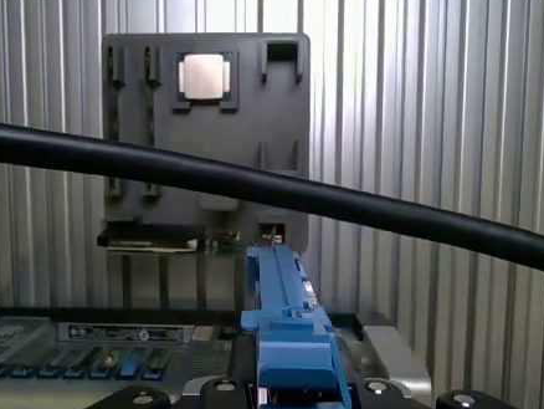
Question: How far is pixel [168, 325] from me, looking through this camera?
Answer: The camera is 49.3 cm from pixel [168, 325].

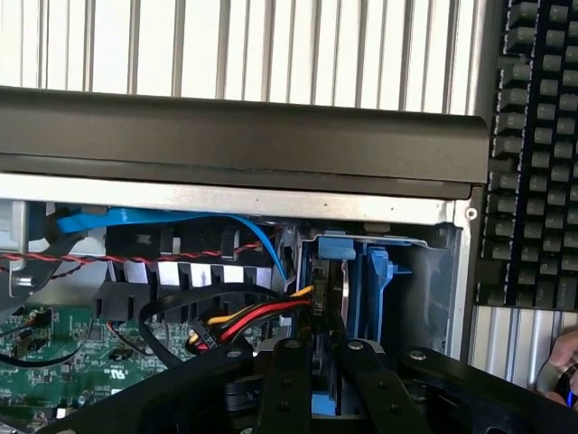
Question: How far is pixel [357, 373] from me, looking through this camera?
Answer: The camera is 9.1 cm from pixel [357, 373].

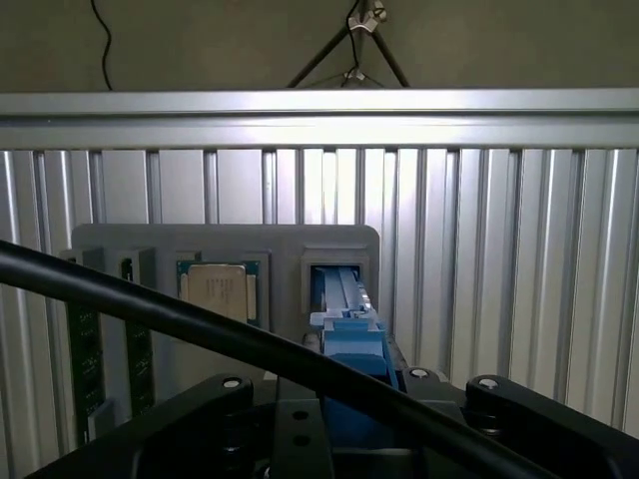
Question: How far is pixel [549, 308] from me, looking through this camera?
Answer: The camera is 26.4 cm from pixel [549, 308].

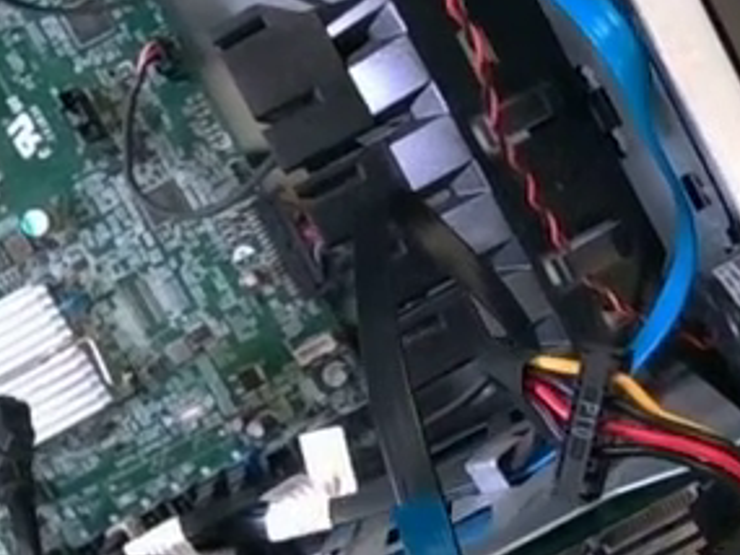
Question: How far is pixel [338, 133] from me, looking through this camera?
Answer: The camera is 25.2 cm from pixel [338, 133].

